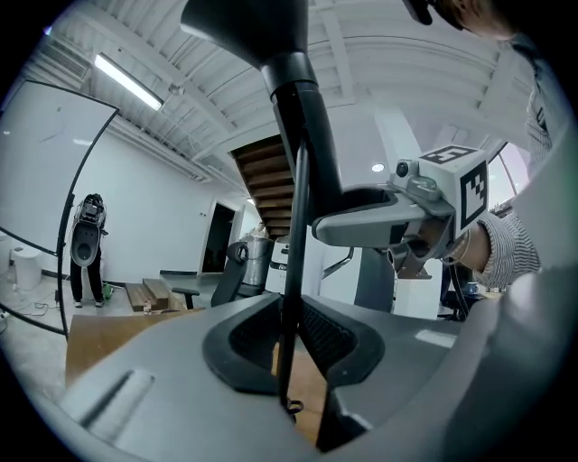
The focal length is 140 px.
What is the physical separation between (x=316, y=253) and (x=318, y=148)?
1.420m

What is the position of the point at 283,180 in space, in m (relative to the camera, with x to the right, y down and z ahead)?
(-0.109, -0.890, 2.408)

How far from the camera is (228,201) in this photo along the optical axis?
3.925 meters

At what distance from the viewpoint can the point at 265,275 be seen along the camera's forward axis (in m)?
2.214

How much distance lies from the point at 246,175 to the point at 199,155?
3.254ft

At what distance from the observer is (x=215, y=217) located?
3.481 metres

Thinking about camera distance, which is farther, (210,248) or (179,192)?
(210,248)

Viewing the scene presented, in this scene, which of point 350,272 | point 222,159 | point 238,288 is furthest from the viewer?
point 222,159

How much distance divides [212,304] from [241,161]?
239.6 centimetres

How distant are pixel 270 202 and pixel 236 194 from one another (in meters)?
1.800

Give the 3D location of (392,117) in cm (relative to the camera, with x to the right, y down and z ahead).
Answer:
(95.8, -103.2, 86.9)

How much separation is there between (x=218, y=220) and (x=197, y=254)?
1.082m

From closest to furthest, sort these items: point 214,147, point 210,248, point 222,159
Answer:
1. point 214,147
2. point 222,159
3. point 210,248

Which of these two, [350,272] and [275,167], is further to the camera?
[275,167]

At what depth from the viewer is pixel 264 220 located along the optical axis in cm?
330.1

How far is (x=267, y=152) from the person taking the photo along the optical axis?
2.109 m

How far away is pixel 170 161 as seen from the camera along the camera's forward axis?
2.147 m

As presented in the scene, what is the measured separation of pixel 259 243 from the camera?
234.2 cm

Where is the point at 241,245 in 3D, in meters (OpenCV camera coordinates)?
(-0.371, 0.136, 1.028)

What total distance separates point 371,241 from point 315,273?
1407 mm

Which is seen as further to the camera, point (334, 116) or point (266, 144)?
point (266, 144)

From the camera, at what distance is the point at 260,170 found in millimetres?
2442

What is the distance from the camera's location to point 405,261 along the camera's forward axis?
0.418ft
